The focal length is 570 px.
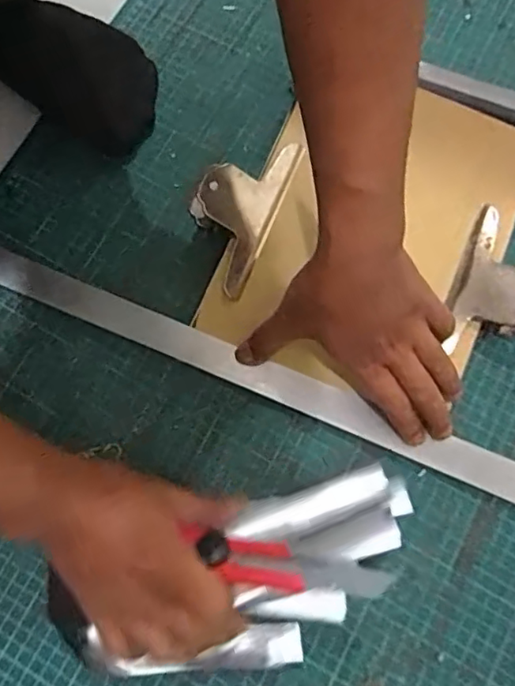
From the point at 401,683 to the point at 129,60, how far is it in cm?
51.8

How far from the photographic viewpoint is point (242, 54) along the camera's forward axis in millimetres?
499

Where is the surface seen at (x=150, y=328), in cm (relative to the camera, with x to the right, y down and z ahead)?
(-8.5, -1.2, 44.6)

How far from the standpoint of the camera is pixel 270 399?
0.44m

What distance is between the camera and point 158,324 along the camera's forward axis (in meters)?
0.45

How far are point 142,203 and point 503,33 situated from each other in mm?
364

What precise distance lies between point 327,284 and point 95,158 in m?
0.24

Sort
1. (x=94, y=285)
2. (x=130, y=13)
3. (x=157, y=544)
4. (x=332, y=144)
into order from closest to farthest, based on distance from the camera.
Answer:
(x=332, y=144), (x=157, y=544), (x=94, y=285), (x=130, y=13)

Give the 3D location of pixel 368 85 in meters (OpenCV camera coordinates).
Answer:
(0.059, -0.138, 0.299)

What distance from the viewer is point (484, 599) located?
434 millimetres

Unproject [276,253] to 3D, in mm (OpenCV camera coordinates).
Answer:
(14, -74, 460)

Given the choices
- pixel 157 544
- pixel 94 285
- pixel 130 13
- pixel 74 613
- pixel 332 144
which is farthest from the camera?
pixel 130 13

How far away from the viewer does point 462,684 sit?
0.42 meters

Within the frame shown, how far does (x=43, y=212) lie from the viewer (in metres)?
0.46

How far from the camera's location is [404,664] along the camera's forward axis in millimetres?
423

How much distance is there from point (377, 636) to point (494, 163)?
36.4 centimetres

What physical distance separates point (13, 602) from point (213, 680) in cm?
14.7

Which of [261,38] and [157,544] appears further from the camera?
[261,38]

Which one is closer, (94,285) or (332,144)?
(332,144)

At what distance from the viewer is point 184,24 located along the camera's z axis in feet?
1.63

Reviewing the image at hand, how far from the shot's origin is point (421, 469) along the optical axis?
44.3cm

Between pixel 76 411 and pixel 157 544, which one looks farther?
pixel 76 411

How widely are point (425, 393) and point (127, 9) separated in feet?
1.40
